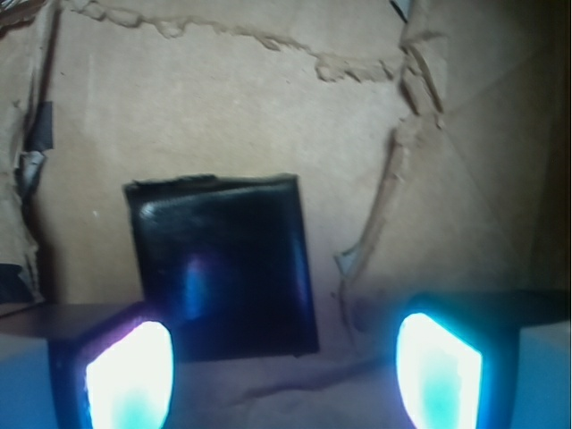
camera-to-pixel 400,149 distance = 8.7 centimeters
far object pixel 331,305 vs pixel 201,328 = pixel 331,305
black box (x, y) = 223,264
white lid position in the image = white lid not found
